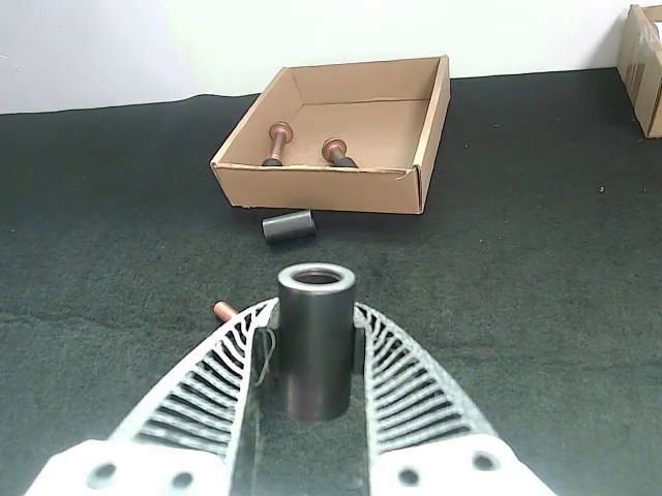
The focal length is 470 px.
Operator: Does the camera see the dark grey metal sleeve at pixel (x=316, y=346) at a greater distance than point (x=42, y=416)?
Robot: nope
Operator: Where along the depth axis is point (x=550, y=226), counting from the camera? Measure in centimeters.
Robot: Estimated at 29.0 cm.
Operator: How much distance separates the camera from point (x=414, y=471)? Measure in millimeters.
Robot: Somewhere near 76 mm.
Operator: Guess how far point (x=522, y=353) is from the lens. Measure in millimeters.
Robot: 234 mm from the camera.
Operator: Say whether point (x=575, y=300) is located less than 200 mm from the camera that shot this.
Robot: nope
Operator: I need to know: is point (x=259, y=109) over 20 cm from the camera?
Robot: yep
